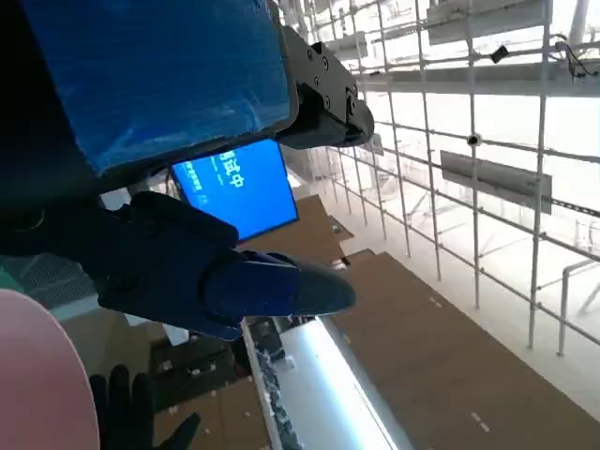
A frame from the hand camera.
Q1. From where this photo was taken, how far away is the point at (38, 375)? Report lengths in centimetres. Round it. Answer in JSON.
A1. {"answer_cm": 30}

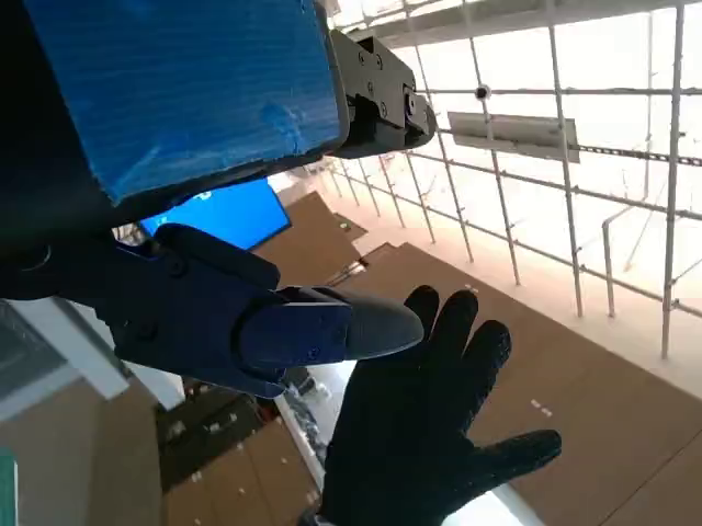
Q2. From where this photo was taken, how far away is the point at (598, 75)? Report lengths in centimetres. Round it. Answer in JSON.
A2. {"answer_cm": 227}

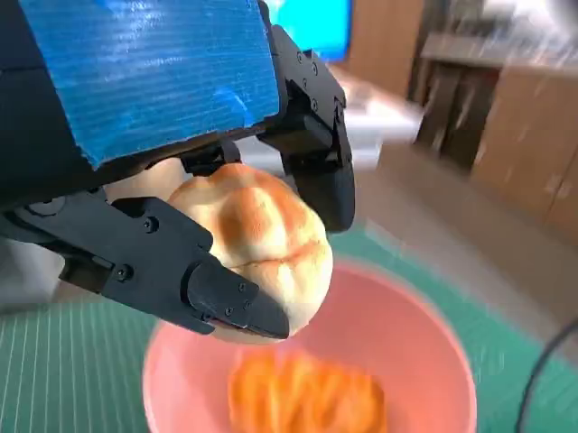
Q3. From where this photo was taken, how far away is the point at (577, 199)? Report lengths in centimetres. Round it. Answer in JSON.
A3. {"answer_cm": 171}

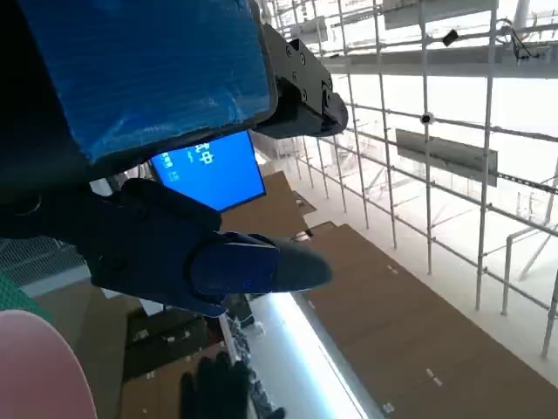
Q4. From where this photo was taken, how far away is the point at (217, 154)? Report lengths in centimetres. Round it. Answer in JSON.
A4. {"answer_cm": 128}

